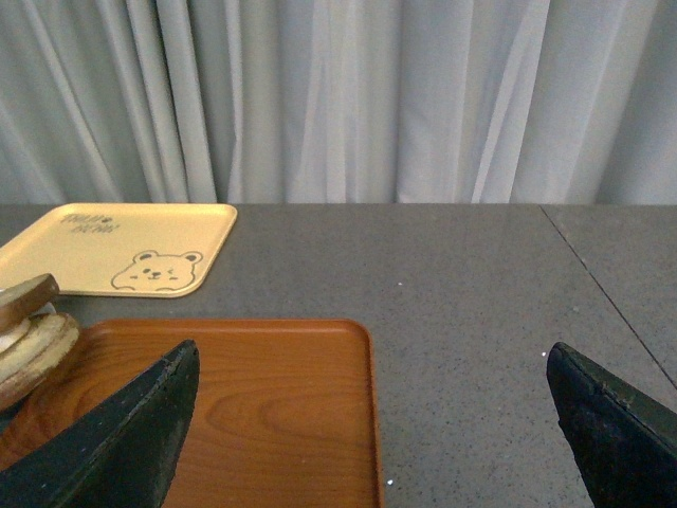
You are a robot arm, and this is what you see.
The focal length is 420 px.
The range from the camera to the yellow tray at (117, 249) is 590mm.
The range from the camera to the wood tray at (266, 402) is 372mm.
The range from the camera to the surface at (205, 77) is 604mm.
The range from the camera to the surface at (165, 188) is 699mm.
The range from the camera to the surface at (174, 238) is 613mm.
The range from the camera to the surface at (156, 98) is 604mm.
